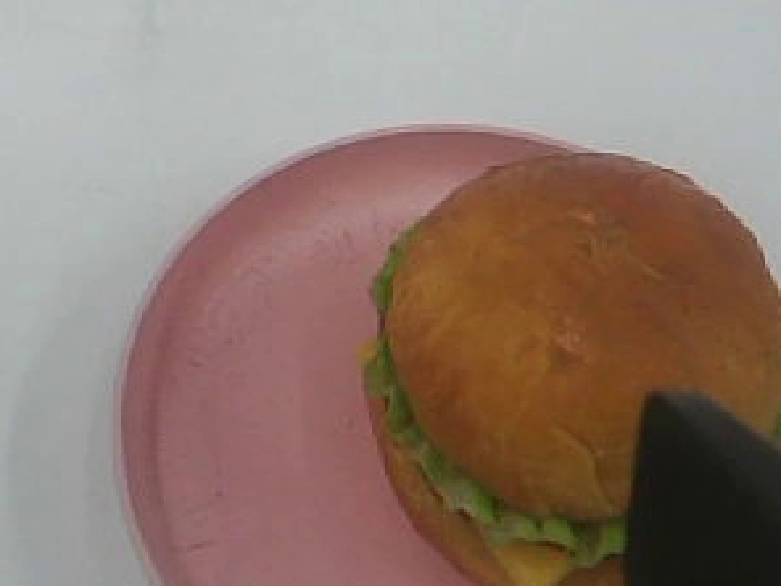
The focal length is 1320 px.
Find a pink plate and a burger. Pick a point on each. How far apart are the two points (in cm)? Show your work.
Pink plate: pixel (249, 471), depth ≈ 39.6 cm
Burger: pixel (563, 341), depth ≈ 31.3 cm
Offset across the image ≈ 9.2 cm
Depth offset = 39.6 - 31.3 = 8.3 cm
Straight-line distance = sqrt(offset across the image^2 + depth offset^2) = sqrt(9.2^2 + 8.3^2) = 12.4 cm
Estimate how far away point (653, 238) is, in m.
0.326
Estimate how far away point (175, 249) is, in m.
0.415
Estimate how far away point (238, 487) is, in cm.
39.3
